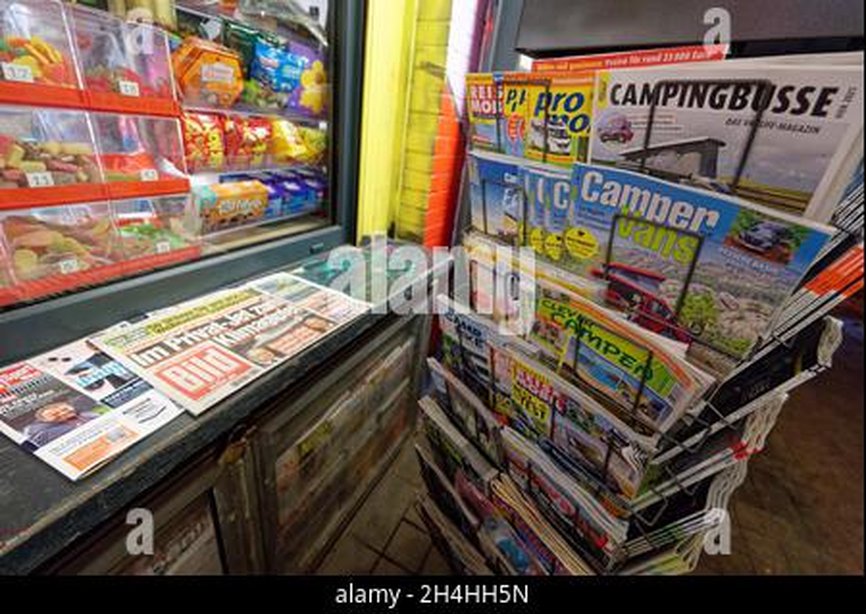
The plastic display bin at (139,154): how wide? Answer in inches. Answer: approximately 6.9 in
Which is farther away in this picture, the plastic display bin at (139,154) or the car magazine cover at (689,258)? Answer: the plastic display bin
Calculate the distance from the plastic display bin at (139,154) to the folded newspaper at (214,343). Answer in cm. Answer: approximately 31.0 cm
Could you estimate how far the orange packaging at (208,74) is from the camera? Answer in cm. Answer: approximately 74.5 cm
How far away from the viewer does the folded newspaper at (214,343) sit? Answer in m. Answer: approximately 0.665 m
